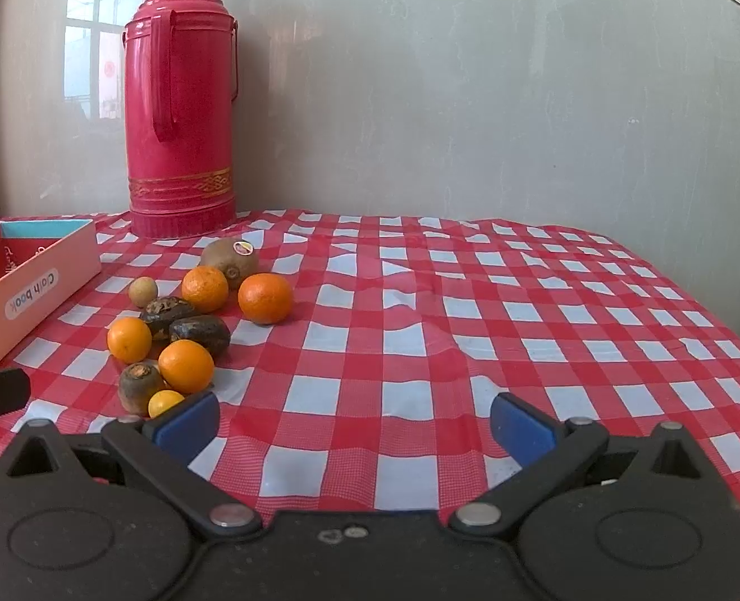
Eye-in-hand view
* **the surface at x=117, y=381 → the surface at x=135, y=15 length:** 44.0 cm
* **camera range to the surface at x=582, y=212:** 59.7 cm
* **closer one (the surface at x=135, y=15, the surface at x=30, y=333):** the surface at x=30, y=333
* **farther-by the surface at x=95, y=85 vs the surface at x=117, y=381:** 28.1 cm
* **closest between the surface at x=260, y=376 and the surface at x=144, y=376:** the surface at x=144, y=376
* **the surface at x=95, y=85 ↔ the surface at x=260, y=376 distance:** 61.3 cm
